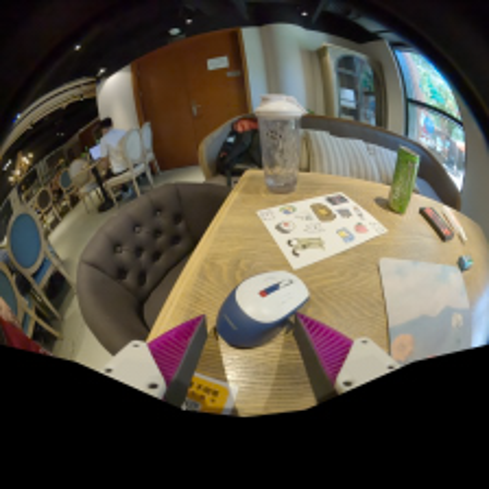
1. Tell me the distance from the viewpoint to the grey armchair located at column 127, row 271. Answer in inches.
20.1 in from the camera.
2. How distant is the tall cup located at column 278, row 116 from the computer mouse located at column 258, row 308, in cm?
About 31.7 cm.
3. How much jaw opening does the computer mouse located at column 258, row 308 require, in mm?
About 63 mm across.
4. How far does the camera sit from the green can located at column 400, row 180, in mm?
Somewhere near 282 mm.
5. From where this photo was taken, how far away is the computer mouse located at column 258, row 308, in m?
It's roughly 0.173 m from the lens.
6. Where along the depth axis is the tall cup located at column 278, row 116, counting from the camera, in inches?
Looks like 11.3 in.
